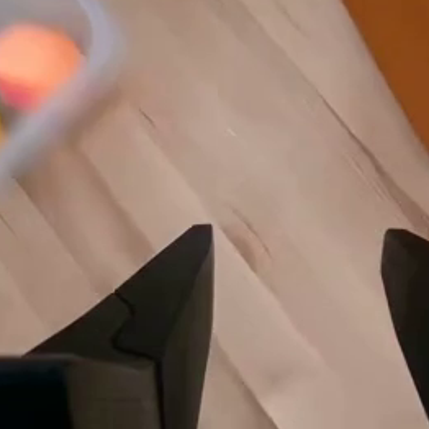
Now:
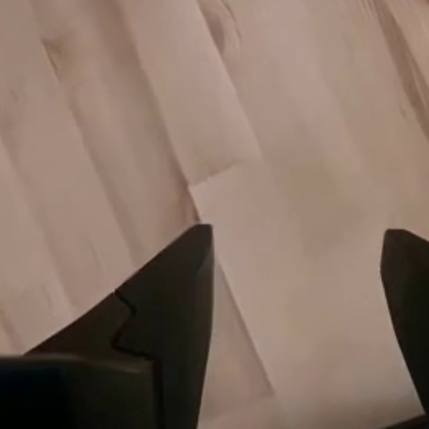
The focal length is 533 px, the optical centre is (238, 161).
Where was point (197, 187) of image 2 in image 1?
[269, 403]
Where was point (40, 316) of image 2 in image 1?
out of view
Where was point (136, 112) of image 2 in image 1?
hidden
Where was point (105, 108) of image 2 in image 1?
hidden
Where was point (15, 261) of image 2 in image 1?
out of view
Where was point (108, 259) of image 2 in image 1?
out of view
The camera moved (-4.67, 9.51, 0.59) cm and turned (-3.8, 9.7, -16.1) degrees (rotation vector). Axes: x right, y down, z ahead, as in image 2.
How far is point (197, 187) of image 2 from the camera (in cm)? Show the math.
In image 1: (269, 403)
Lens distortion: small
With the camera's turn undone = (269, 403) rotated by (3.8, -9.7, 16.1) degrees = (117, 352)
Parallax in y = 352 − 187 = 165 px
Pixels from centre = 352 − 161 = 191 px
Depth = (focal length × move down − pixels from centre × move ahead) / parallax = (533 × 9.51 − 191 × 0.59) / 165 = (5068.83 − 112.69) / 165 = 4956.14 / 165 = 30.0 cm
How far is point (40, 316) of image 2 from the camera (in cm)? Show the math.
In image 1: out of view, so can't triangulate
Estimated depth ≈ 31.7 cm
